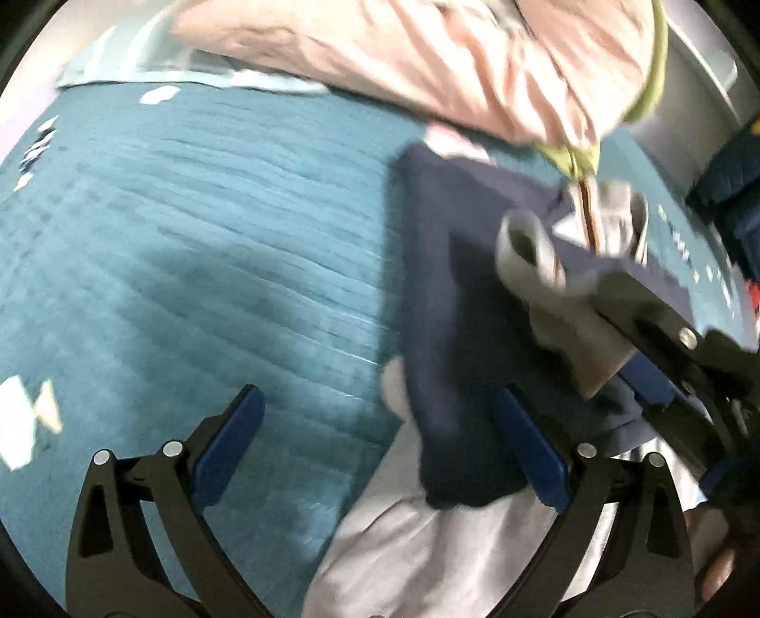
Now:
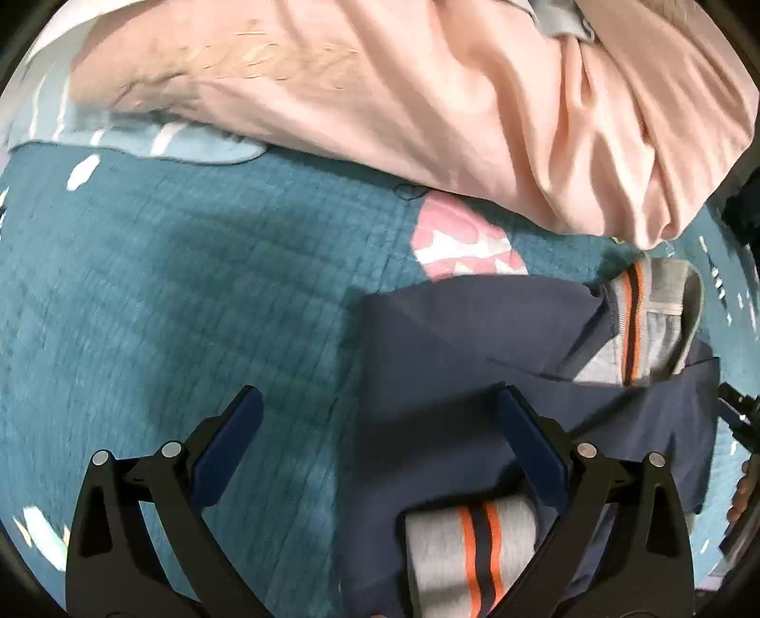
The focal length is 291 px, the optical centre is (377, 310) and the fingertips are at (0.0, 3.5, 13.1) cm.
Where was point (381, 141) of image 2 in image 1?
[411, 81]
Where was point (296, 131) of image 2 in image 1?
[361, 72]
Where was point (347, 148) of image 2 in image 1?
[392, 85]
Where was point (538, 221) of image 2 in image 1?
[503, 131]
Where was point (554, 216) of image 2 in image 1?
[512, 124]
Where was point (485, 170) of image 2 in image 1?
[469, 96]
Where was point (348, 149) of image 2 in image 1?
[393, 86]
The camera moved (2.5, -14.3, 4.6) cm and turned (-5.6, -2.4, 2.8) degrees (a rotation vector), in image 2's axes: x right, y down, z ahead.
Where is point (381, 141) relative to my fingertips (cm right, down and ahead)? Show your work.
In image 1: (411, 81)
Lens distortion: too large to triangulate
Estimated depth ≈ 13.8 cm
Right of the camera ≈ 0.2 cm
Down from the camera ≈ -9.1 cm
From the fingertips = (right, down, depth) − fingertips = (0.2, -9.1, 13.8) − (0.0, 3.5, 13.1) = (0.2, -12.6, 0.7) cm
Between the fingers? no
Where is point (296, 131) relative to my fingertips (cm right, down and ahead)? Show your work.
In image 1: (361, 72)
Lens distortion: too large to triangulate
Estimated depth ≈ 14.0 cm
Right of the camera ≈ -4.7 cm
Down from the camera ≈ -10.3 cm
From the fingertips = (right, down, depth) − fingertips = (-4.7, -10.3, 14.0) − (0.0, 3.5, 13.1) = (-4.7, -13.8, 0.9) cm
Between the fingers? no
